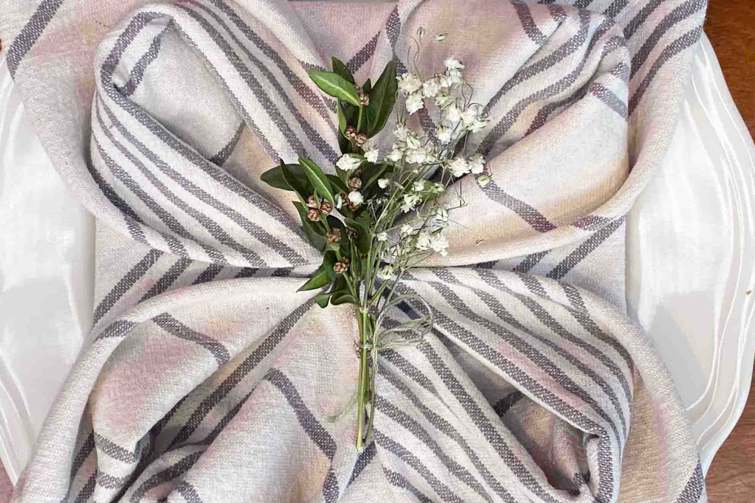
Before the grasp: does the small white flower sprig fit within a 90 millimeters grip aperture? Write 1 for yes and 0 for no. 1
Please tell me how long the small white flower sprig is. 107 millimeters
